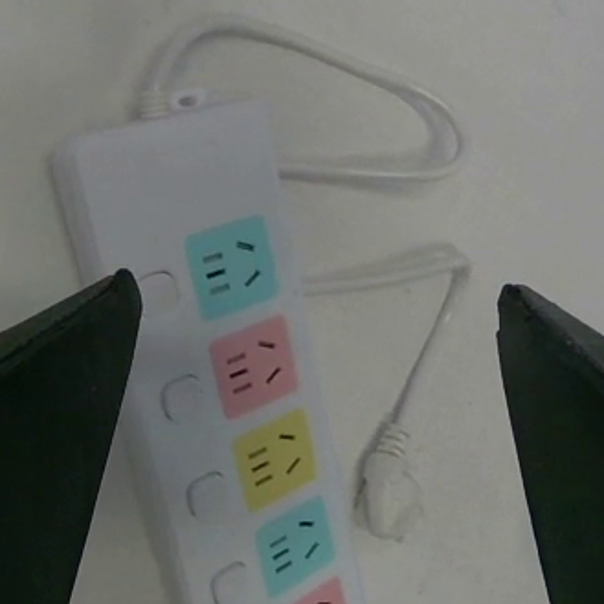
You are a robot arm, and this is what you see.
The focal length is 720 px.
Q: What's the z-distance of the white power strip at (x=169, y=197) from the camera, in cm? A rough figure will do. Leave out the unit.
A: 26
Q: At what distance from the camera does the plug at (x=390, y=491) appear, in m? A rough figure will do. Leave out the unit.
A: 0.35
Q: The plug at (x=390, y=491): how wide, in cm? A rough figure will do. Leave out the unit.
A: 3
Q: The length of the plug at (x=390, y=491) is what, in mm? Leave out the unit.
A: 54
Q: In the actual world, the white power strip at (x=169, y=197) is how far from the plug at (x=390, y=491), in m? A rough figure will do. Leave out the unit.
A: 0.19
